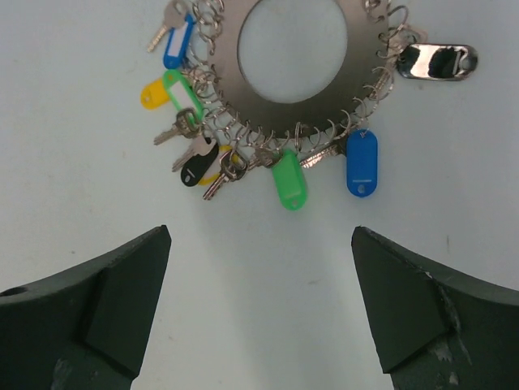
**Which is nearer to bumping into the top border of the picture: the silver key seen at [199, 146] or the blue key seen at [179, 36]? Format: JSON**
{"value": "the blue key"}

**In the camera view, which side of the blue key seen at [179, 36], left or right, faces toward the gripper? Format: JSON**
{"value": "right"}

